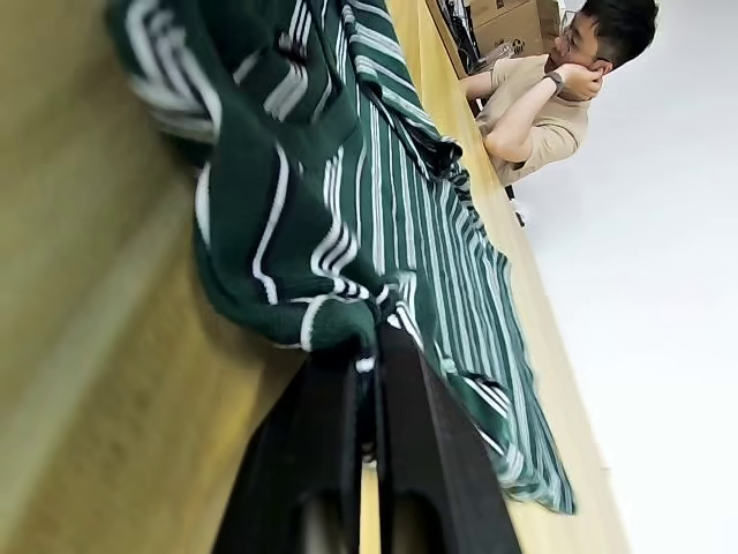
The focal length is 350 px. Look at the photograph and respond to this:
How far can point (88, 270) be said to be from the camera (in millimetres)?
70

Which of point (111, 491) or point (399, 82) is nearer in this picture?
point (111, 491)

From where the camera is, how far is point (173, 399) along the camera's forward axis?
0.07 metres

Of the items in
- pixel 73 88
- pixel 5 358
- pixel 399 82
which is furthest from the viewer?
pixel 399 82

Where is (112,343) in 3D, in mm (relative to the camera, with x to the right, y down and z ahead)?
(-51, 9, 69)

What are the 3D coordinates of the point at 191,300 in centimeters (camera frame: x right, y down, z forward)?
(-4.2, 0.1, 8.3)

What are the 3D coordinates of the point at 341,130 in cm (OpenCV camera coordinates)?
(-1.4, -8.0, 16.6)

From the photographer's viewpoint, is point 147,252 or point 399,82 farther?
point 399,82

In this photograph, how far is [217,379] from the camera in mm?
82

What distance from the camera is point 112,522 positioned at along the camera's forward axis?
0.06m

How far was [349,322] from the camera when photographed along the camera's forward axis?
0.08 meters

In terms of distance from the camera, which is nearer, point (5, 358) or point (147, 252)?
point (5, 358)

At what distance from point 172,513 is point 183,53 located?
10.0cm

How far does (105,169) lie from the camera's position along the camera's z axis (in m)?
0.08

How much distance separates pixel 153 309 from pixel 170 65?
58 mm

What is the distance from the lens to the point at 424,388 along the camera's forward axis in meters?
0.07

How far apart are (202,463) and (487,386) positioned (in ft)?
0.59

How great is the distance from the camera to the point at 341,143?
165 millimetres

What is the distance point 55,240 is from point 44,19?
0.185ft

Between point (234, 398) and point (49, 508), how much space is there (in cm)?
3.6

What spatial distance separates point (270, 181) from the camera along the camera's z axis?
0.09 meters

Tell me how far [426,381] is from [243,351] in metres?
0.05

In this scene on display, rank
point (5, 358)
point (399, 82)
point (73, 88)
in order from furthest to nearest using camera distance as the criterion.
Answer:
1. point (399, 82)
2. point (73, 88)
3. point (5, 358)
